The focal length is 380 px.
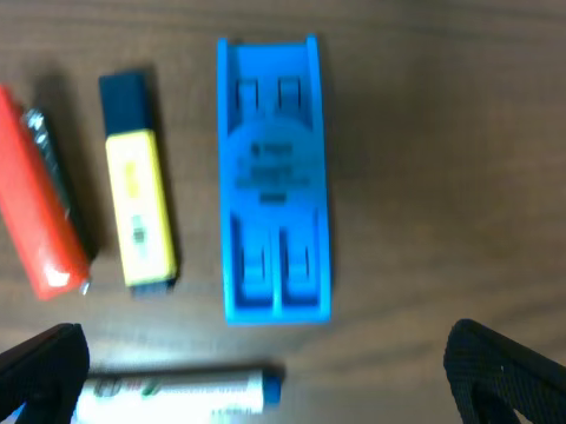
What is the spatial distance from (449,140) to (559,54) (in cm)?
7.9

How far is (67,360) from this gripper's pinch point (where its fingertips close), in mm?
45

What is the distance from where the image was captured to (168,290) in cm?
19.8

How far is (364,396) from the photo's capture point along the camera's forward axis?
0.673ft

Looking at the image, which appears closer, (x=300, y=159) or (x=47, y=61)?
(x=300, y=159)

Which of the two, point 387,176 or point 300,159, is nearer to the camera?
point 300,159

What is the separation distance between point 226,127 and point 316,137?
1.70 inches

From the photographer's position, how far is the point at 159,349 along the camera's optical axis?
202 millimetres

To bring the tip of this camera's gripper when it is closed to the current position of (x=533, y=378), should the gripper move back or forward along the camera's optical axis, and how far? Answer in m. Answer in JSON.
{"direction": "back", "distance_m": 0.026}

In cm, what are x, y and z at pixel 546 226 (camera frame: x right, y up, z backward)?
(14.3, -0.8, -21.4)

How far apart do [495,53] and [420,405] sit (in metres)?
0.197

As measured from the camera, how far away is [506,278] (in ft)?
0.695

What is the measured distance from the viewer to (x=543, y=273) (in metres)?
0.213

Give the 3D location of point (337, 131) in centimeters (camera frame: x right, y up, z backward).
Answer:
(3.0, 4.4, -21.2)

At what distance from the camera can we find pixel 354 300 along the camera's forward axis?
0.208 metres

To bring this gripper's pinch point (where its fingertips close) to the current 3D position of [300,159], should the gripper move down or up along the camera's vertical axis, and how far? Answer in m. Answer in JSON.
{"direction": "up", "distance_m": 0.059}

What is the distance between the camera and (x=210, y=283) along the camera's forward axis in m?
0.205

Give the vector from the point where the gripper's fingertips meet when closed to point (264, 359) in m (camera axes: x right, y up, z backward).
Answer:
(-0.004, -0.044, -0.109)

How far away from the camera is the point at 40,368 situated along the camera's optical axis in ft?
0.245

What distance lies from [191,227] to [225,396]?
0.087 metres

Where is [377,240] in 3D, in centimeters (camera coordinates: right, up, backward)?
(5.1, -1.6, -21.0)

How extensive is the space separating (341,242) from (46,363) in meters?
0.156

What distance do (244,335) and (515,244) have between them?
0.154 m

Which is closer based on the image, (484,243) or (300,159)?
(300,159)

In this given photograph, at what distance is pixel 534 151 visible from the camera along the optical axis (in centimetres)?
21.6
